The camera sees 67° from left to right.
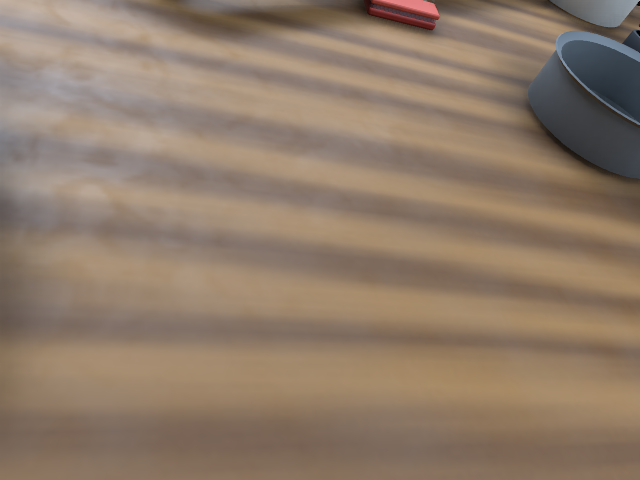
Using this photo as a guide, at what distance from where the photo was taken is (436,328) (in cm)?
25.0

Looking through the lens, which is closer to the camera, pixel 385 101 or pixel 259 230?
pixel 259 230

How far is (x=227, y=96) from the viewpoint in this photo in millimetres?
313

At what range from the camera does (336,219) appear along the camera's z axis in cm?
27.6

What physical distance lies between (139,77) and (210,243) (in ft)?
0.432

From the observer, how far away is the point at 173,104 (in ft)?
0.963

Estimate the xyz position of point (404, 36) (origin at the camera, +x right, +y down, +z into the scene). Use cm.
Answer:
(7.7, -18.6, 43.9)

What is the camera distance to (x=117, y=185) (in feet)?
0.803

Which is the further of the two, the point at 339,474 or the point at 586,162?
the point at 586,162

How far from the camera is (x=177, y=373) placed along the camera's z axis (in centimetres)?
19.7

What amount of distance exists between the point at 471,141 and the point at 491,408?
0.687 ft

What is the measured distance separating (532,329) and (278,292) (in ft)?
0.476

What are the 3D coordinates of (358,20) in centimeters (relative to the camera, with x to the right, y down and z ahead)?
(3.5, -19.7, 43.2)

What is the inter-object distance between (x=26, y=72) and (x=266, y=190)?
152 mm

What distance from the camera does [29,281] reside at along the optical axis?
7.95 inches

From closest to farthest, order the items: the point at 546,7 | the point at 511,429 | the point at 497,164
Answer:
the point at 511,429 → the point at 497,164 → the point at 546,7

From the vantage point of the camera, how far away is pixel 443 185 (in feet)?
1.062

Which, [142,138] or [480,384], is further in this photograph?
[142,138]

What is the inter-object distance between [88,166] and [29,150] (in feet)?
0.094

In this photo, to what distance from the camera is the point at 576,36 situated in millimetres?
435

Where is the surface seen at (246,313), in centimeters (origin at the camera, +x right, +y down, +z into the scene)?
(-3.4, 3.4, 22.3)

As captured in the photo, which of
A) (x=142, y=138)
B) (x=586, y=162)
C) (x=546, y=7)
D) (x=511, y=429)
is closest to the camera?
(x=511, y=429)
